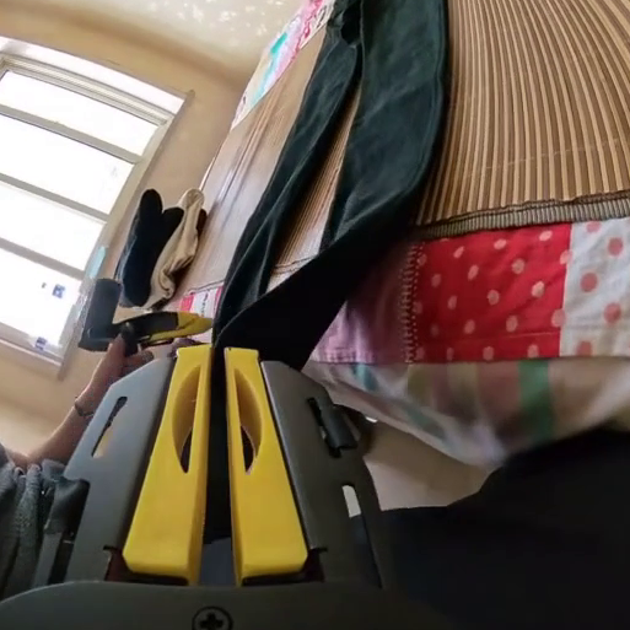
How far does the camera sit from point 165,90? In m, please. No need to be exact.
2.18 m
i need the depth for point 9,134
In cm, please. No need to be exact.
179 cm
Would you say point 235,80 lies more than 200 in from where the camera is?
no
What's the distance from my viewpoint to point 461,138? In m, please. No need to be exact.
0.33 m
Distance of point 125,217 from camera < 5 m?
yes
